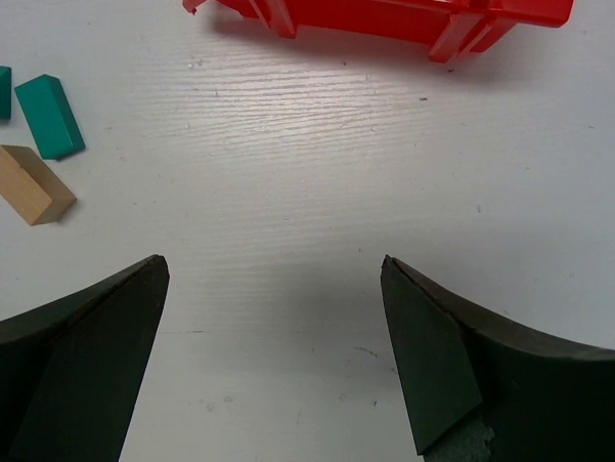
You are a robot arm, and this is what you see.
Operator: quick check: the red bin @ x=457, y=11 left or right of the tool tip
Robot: right
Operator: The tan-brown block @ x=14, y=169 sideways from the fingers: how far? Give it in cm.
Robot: 17 centimeters to the left
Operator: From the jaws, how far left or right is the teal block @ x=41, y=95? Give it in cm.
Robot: 16 centimeters to the left
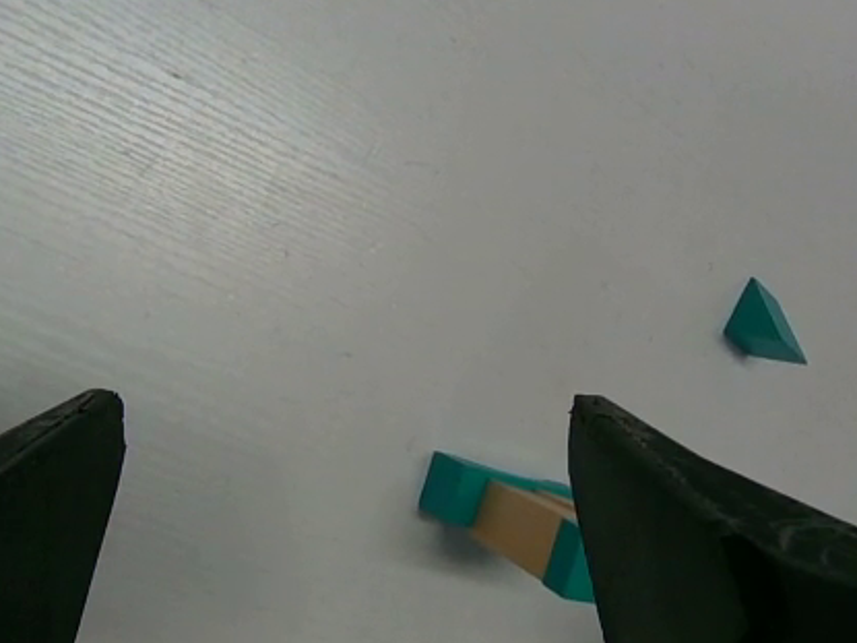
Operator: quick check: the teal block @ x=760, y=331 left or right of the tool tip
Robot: right
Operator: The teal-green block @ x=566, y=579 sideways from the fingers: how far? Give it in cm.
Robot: 7 centimeters to the right
